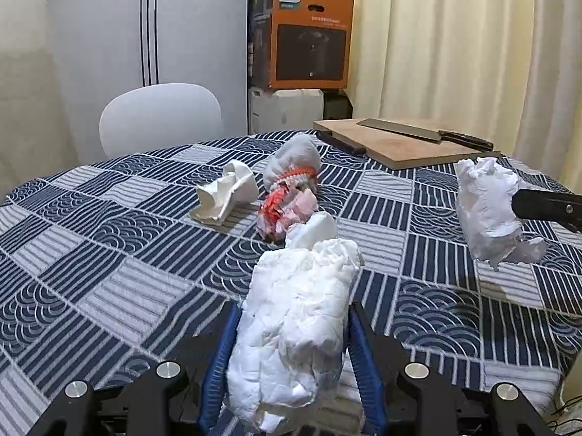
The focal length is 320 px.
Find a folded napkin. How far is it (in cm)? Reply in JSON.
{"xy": [227, 193], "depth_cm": 31.6}
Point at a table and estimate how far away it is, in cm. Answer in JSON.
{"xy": [60, 267], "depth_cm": 25.0}
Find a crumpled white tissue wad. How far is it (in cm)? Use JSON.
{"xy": [292, 329], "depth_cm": 9.4}
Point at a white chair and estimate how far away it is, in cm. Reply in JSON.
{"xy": [160, 115], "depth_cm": 88.8}
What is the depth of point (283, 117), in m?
1.400
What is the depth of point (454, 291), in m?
0.244
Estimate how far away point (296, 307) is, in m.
0.100
